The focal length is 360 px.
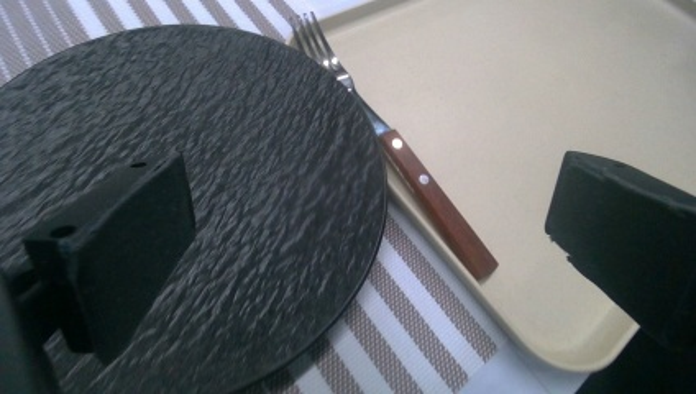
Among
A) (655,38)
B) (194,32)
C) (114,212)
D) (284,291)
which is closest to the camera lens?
(114,212)

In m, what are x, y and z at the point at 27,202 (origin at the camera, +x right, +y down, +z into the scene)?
(-0.152, 0.003, 0.168)

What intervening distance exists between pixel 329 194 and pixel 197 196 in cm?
6.8

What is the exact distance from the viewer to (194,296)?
15.7cm

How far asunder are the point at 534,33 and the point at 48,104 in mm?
350

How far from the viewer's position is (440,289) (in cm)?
18.8

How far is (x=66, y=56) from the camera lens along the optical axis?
0.654ft

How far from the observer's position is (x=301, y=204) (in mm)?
182

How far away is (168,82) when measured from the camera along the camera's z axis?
207mm

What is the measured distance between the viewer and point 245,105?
20.8cm

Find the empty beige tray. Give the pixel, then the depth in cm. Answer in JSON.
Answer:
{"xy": [526, 99], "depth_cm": 26.1}

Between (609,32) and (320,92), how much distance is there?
0.289 meters

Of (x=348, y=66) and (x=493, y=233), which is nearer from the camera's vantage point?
(x=493, y=233)

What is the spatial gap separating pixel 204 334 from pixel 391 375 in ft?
0.283

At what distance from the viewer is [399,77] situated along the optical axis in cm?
25.2

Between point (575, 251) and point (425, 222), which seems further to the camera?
point (425, 222)

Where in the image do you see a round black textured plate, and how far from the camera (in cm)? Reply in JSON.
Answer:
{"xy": [214, 164], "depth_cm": 19.2}

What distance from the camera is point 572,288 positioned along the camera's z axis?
0.195 metres

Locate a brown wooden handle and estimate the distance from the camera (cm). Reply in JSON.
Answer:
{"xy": [416, 176], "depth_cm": 20.2}

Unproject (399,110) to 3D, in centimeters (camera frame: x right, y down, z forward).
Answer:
(3.6, -5.7, 23.8)
